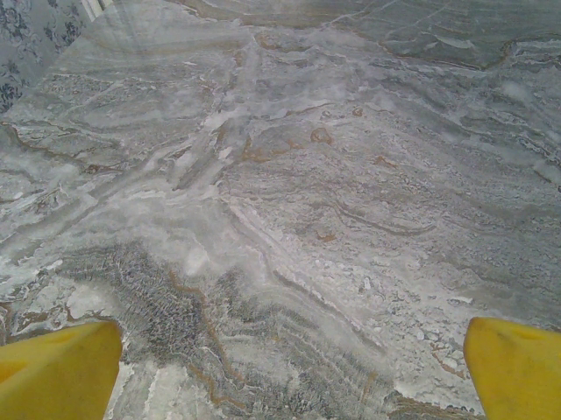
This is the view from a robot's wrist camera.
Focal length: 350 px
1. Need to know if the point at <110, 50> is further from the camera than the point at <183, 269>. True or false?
true
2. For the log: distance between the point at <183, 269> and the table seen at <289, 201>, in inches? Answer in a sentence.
The 3D distance between the point at <183, 269> and the table seen at <289, 201> comes to 2.6 inches.
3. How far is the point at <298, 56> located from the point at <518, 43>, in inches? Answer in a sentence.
Measured in 3D, the distance from the point at <298, 56> to the point at <518, 43> is 6.9 inches.
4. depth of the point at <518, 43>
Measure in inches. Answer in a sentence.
The point at <518, 43> lies at roughly 10.6 inches from the camera.
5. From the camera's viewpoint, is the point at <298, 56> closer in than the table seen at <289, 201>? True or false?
false
